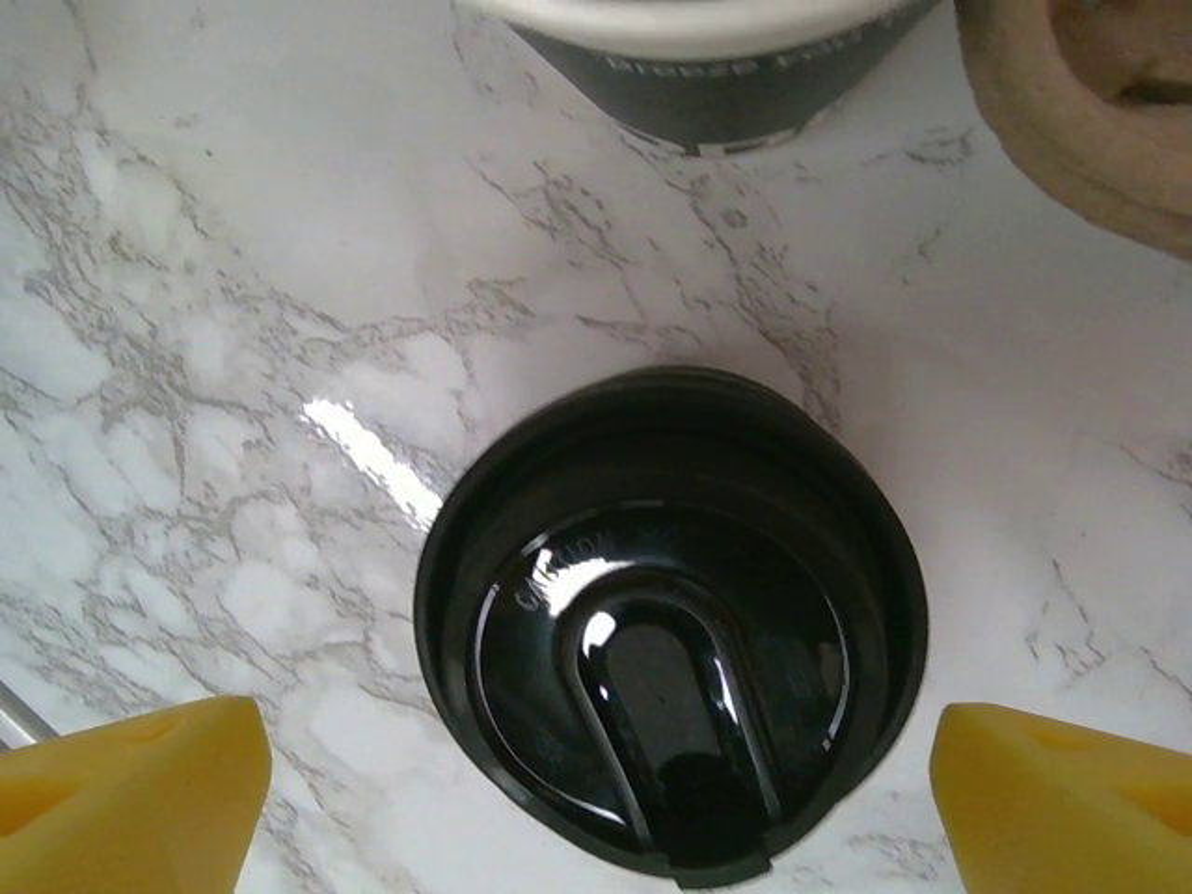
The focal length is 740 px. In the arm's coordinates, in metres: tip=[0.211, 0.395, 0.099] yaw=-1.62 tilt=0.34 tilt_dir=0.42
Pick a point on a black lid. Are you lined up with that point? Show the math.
Black lid: at (673, 606)
Spot straight below the gripper: (623, 666)
Error right in the picture ~ 0.007 m
Error up in the picture ~ 0.011 m
Picture right, in the arm's axes = (cos(yaw), sin(yaw)) = (cos(-1.62), sin(-1.62)) = (-0.049, -0.999)
Picture up, in the arm's axes = (-sin(yaw), cos(yaw)) = (0.999, -0.049)
Move = error right * picture right + error up * picture up = 0.007 * (-0.049, -0.999) + 0.011 * (0.999, -0.049) = (0.011, -0.008) m
Target = tip + move = (0.211, 0.395) + (0.011, -0.008) = (0.222, 0.387) m
Distance to move = sqrt(0.011**2 + (-0.008)**2) = 0.014 m
Lined up (within 0.02 m)? 0.014 < 0.02, so yes
